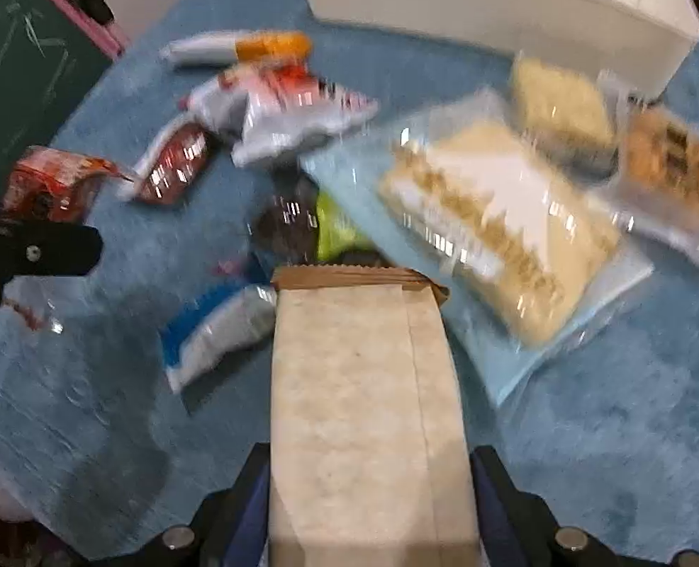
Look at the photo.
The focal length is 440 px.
Relative to the camera, the surface at <217, 531> sits at a depth of 7 cm.
Relative to the camera, the surface at <385, 506> sits at a depth of 9 cm.
Relative to the camera, the surface at <677, 368> sits at a depth of 18 cm.
Relative to the camera, the surface at <213, 26> sits at a depth of 36 cm.
Relative to the camera, the surface at <176, 132> sits at a depth of 27 cm.
Relative to the camera, the surface at <319, 155> sits at a depth of 21 cm.
The camera is separated from the surface at <673, 81> by 28 cm.
